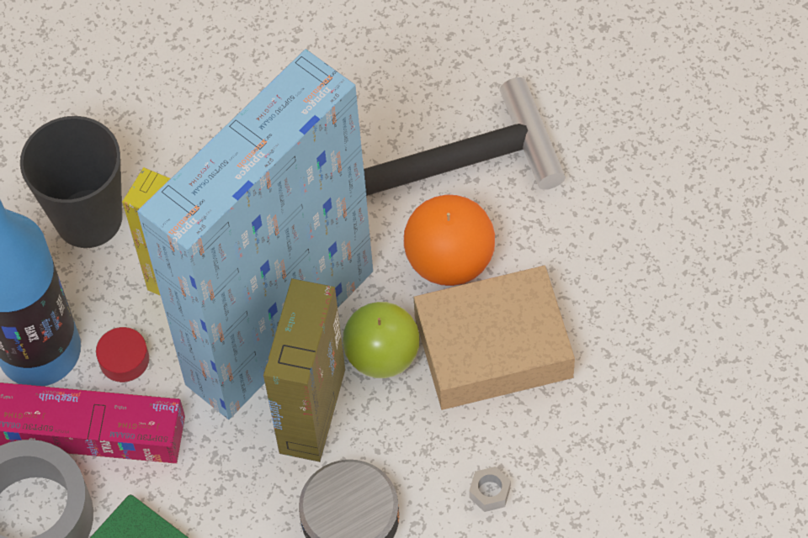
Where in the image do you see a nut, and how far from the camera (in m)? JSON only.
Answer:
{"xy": [492, 477], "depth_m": 2.018}

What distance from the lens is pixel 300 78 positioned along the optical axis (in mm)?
1848

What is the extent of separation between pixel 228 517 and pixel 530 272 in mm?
343

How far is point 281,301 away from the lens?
199.3 centimetres

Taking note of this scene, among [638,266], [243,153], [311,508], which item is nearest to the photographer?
[243,153]

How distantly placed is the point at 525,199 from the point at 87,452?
1.521 feet

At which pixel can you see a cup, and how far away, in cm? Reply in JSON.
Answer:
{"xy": [73, 173], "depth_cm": 214.9}

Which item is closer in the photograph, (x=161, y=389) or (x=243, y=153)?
(x=243, y=153)

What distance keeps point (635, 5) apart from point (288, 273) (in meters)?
0.501

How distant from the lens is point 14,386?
204.2 centimetres

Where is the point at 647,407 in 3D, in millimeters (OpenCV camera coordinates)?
(215, 122, 2056)

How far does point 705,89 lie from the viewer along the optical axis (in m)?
2.206

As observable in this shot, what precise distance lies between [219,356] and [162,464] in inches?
5.68

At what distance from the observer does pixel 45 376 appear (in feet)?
6.786

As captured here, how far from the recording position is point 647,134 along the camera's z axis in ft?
7.171

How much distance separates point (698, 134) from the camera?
2184 millimetres

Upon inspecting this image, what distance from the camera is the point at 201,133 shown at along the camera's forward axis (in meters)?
2.202

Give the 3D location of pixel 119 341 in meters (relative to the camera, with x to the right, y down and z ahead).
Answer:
(-0.254, 0.065, 2.079)

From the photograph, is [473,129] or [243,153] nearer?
[243,153]
